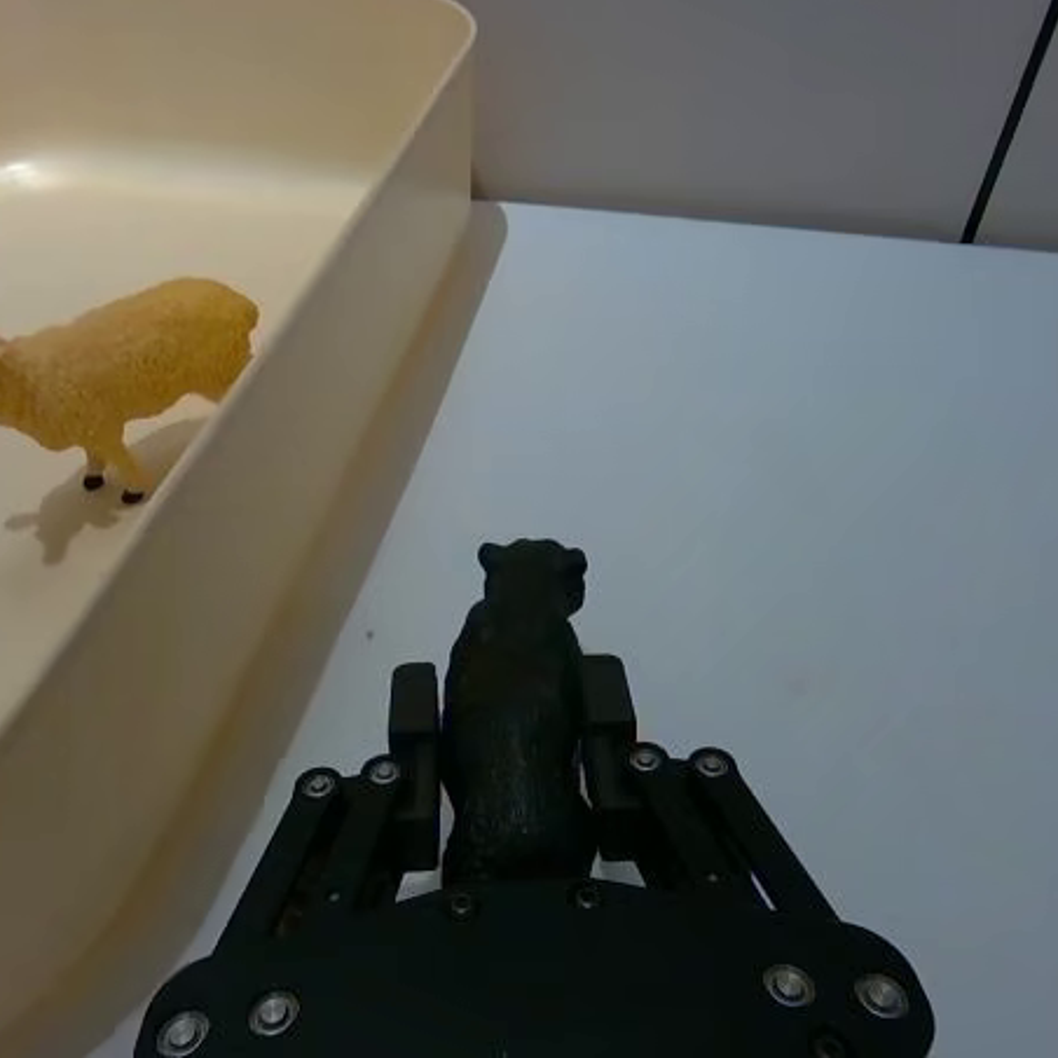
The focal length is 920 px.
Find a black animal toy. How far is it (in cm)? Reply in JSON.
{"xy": [513, 640], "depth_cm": 16.6}
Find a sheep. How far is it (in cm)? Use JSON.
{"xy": [94, 366], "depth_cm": 23.7}
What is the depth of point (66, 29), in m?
0.366
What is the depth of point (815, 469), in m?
0.276
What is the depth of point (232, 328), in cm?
25.6
